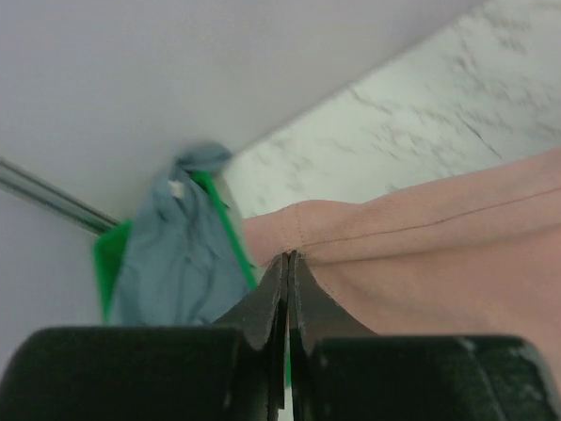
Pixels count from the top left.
**Question:** Depth reading at the spot at (530, 121)? Tell me briefly.
**Answer:** Maybe 0.558 m.

**Question:** How far into the scene is the spot at (116, 308), counting from the camera? Tell me briefly.
**Answer:** That's 0.594 m.

**Question:** what's the real distance the spot at (40, 55) to the spot at (116, 308)
Tell me briefly.
**Answer:** approx 0.373 m

**Question:** When you look at this picture and think about how far things are from the camera, which would you say is nearer, the spot at (15, 107) or the spot at (383, 33)? Tell me briefly.
**Answer:** The spot at (15, 107) is nearer the lens.

